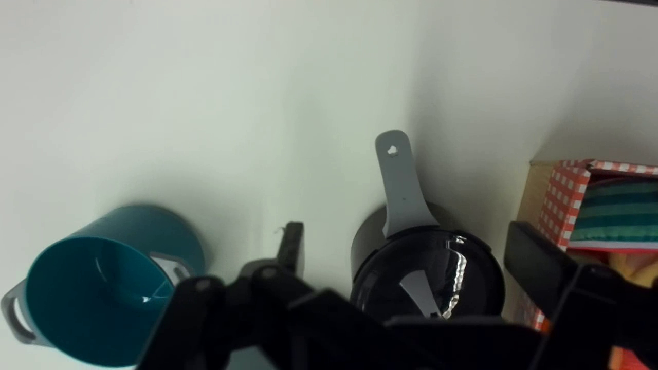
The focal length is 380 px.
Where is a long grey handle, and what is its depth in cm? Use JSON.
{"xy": [403, 190], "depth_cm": 26.7}
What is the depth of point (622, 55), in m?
0.308
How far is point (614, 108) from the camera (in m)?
0.321
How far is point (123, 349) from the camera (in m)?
0.314
